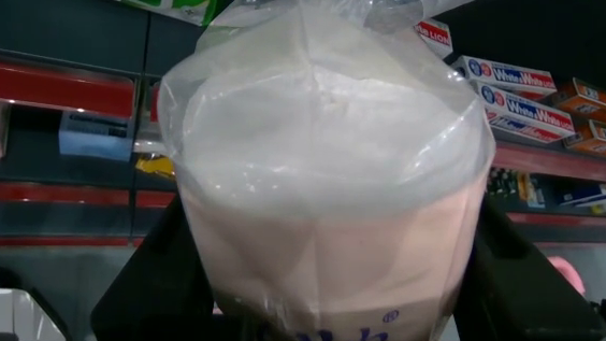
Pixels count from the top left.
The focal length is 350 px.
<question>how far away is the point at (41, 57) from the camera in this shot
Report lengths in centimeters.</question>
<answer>29.2 cm.</answer>
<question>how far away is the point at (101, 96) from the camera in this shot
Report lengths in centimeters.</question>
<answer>32.4 cm.</answer>
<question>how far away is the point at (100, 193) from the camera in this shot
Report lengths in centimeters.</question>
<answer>66.7 cm.</answer>
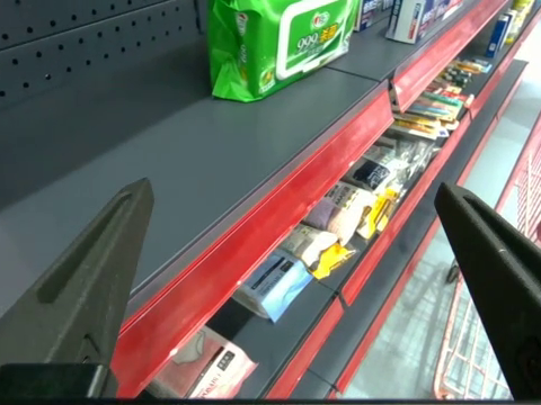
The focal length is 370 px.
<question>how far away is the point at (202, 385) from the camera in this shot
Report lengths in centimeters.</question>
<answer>53.1 cm.</answer>
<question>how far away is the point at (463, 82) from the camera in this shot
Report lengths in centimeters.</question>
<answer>130.3 cm.</answer>
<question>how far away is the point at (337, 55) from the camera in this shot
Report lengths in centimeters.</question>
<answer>46.6 cm.</answer>
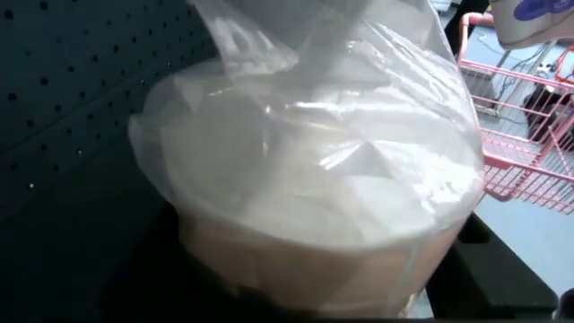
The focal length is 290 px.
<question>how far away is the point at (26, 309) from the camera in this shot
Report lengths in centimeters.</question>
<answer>21.1 cm.</answer>
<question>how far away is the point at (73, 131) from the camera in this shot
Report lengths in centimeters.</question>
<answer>28.4 cm.</answer>
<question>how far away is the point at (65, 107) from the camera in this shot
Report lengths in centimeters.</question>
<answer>27.1 cm.</answer>
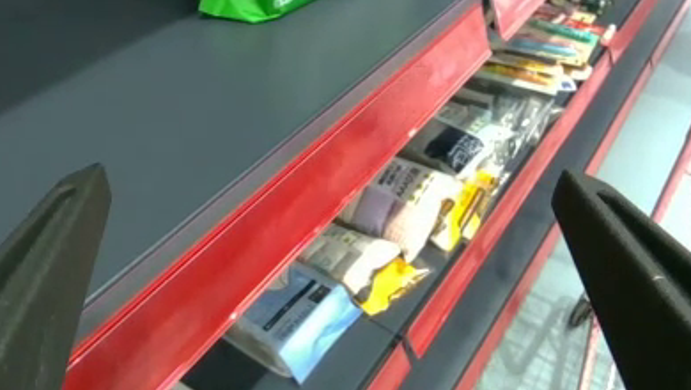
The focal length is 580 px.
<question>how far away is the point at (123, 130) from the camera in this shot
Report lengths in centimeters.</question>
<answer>29.0 cm.</answer>
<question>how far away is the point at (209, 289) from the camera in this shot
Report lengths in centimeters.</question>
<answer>24.7 cm.</answer>
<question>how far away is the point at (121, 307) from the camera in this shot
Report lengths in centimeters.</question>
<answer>21.5 cm.</answer>
